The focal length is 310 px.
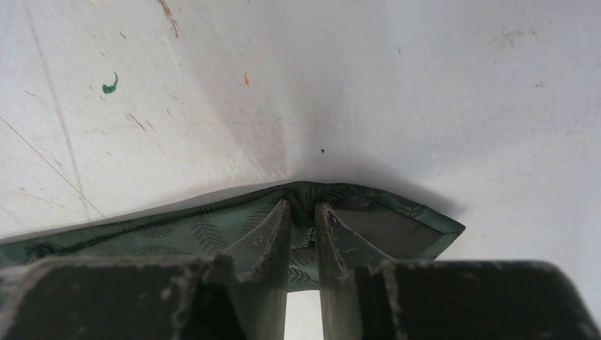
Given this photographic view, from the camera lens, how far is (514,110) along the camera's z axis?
0.379 feet

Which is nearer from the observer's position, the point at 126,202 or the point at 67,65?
the point at 67,65

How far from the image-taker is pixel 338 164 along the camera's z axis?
13.9 centimetres

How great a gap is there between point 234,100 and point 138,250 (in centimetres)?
11.5

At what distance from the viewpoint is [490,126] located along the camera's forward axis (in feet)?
0.394

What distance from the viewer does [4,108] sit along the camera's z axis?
0.148 metres

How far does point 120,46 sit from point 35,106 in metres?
0.061

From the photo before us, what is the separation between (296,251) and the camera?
0.553ft

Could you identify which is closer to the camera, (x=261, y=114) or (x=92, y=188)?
(x=261, y=114)

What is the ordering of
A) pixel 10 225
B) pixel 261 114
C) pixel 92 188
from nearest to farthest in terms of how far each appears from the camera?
1. pixel 261 114
2. pixel 92 188
3. pixel 10 225

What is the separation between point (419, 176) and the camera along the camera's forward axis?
0.137 m

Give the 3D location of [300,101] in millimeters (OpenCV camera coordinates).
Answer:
(-1, -28, 126)

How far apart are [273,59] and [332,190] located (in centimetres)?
6.4

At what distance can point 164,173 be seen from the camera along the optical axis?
0.512 ft

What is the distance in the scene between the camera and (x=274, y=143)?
0.453ft

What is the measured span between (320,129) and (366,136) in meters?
0.020

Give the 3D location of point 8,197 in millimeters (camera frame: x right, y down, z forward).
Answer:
(-179, 16, 183)

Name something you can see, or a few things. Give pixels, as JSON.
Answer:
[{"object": "tie", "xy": [177, 230]}]
